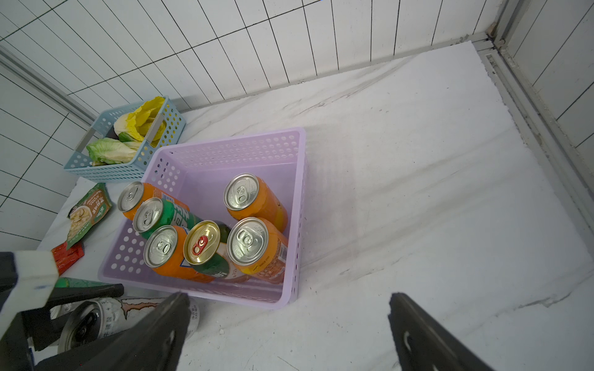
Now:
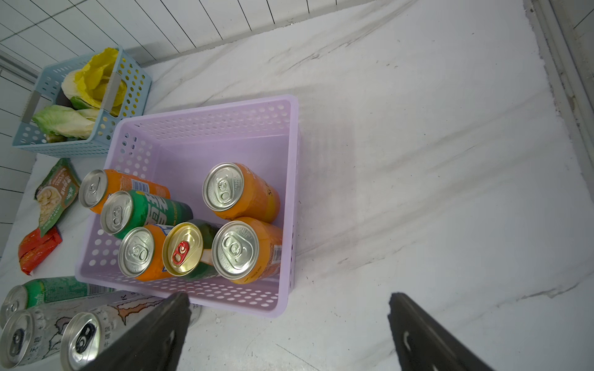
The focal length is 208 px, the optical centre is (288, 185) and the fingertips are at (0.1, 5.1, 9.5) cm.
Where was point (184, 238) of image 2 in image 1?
[204, 233]
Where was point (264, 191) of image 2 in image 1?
[275, 201]
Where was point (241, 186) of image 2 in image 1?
[256, 191]
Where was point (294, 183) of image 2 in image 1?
[301, 198]
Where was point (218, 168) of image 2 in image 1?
[238, 177]
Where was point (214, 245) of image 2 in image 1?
[230, 237]
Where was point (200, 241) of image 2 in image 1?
[217, 236]
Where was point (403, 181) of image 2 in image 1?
[397, 200]
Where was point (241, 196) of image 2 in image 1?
[256, 199]
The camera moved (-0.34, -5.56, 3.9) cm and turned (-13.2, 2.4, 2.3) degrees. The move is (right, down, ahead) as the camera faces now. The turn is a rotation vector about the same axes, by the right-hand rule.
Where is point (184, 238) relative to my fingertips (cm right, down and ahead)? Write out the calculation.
Match in image 1: (204, 233)
Lens distortion: small
Without the rotation = (204, 233) rotated by (13.2, -2.4, -2.3) degrees = (197, 188)
Parallax in y = 188 - 238 = -50 px
Pixels from centre = 188 - 185 = 3 px
Depth = (focal length * move down - pixels from centre * move ahead) / parallax = (208 * (-5.56) - 3 * 3.9) / (-50) = (-1156.48 - 11.7) / (-50) = -1168.18 / (-50) = 23.4 cm
Right of the camera ~ -11.7 cm
Down from the camera ~ 5.5 cm
From the fingertips = (right, down, depth) - fingertips = (-11.7, 5.5, 23.4) - (0.1, 5.1, 9.5) = (-11.8, 0.4, 13.9) cm
Would the fingertips close on that exact spot? no
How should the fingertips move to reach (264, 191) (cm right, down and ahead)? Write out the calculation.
Match in image 1: (275, 201)
Lens distortion: small
Without the rotation = (275, 201) rotated by (13.2, -2.4, -2.3) degrees = (266, 153)
Parallax in y = 153 - 191 = -38 px
Pixels from centre = 153 - 185 = -32 px
Depth = (focal length * move down - pixels from centre * move ahead) / parallax = (208 * (-5.56) - (-32) * 3.9) / (-38) = (-1156.48 - (-124.8)) / (-38) = -1031.68 / (-38) = 27.1 cm
Right of the camera = (x - centre x) * depth / focal length = (264 - 288) * 27.1 / 208 = -3.1 cm
Down from the camera = (y - centre y) * depth / focal length = (191 - 185) * 27.1 / 208 = 0.8 cm
From the fingertips = (right, down, depth) - fingertips = (-3.1, 0.8, 27.1) - (0.1, 5.1, 9.5) = (-3.2, -4.3, 17.6) cm
Would the fingertips close on that exact spot? no
